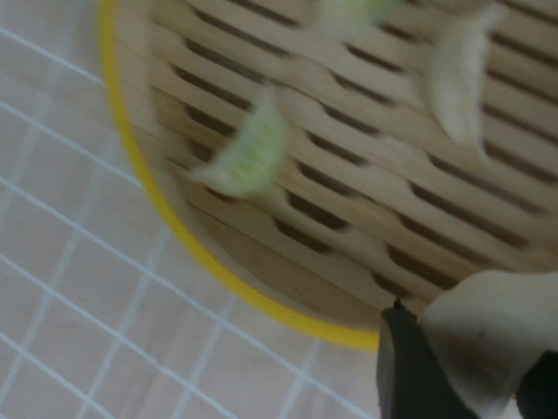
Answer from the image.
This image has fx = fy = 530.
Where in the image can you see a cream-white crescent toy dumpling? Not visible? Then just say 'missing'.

511,326

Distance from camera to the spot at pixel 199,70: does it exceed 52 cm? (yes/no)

No

